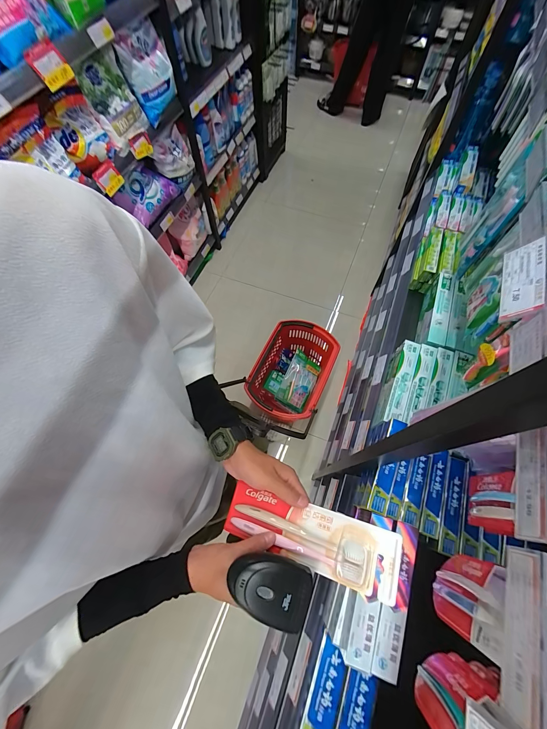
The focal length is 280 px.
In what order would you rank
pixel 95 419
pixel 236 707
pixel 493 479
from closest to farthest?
pixel 95 419 → pixel 493 479 → pixel 236 707

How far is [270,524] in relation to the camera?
14.54 inches

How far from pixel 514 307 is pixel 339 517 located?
0.310 metres

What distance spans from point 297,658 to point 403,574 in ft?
0.990

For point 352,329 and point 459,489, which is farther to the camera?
point 352,329

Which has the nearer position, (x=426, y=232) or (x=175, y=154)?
(x=426, y=232)

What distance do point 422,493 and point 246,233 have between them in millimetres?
1959

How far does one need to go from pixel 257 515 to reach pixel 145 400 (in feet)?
0.723

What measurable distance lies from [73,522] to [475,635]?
39.7 cm

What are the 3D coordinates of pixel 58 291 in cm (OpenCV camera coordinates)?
(-15.3, -5.2, 20.5)

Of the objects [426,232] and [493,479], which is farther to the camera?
[426,232]

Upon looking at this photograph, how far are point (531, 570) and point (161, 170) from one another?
1691 millimetres

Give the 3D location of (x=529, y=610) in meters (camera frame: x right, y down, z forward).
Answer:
(0.170, 0.163, 0.179)

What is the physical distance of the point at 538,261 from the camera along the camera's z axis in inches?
11.35

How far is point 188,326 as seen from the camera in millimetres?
442

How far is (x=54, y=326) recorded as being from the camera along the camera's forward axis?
0.202 meters

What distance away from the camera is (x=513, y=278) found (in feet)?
1.002

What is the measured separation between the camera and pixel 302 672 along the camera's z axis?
523 millimetres

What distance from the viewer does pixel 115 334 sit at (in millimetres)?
251

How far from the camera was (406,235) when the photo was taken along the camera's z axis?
4.081ft

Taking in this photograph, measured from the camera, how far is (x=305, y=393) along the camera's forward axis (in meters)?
1.344

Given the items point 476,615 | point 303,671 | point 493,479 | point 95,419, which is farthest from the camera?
point 303,671

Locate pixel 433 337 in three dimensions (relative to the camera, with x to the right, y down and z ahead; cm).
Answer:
(40.1, -6.8, 69.4)
